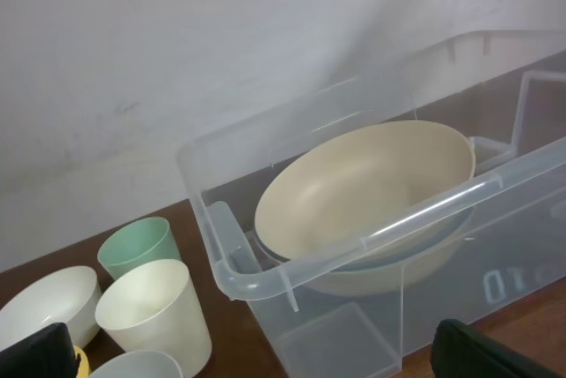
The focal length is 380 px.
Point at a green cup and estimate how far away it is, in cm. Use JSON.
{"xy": [126, 244], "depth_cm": 40.0}
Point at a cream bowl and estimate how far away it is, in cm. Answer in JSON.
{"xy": [60, 299], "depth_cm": 44.2}
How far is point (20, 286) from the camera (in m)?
0.549
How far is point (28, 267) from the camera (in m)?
0.589
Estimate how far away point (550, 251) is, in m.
0.265
